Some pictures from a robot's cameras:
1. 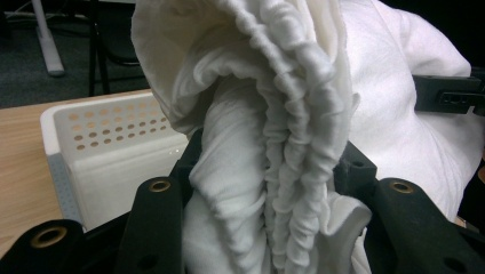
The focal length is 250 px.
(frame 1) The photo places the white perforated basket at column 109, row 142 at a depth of 321 millimeters.
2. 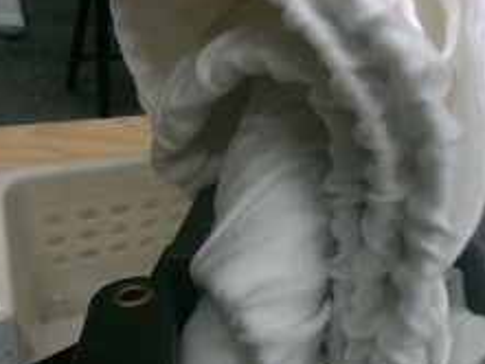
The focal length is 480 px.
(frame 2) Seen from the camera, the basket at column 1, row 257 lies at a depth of 177 millimeters.
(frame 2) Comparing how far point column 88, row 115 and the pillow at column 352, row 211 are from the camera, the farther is point column 88, row 115.
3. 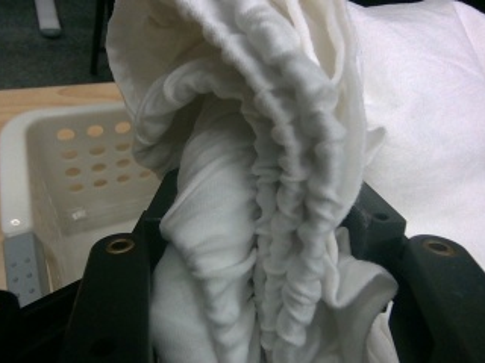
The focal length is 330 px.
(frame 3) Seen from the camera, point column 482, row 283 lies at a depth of 62 millimeters.
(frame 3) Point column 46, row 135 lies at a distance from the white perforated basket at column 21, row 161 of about 28 millimeters.
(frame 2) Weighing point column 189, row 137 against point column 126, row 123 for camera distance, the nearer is point column 189, row 137.
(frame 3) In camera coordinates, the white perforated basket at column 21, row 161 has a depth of 142 millimeters.
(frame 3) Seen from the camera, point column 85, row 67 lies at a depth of 1159 millimeters.
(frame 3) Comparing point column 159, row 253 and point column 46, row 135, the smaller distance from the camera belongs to point column 159, row 253.
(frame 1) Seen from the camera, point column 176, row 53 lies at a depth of 84 millimeters.
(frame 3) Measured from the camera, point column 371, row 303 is 69 millimeters away.
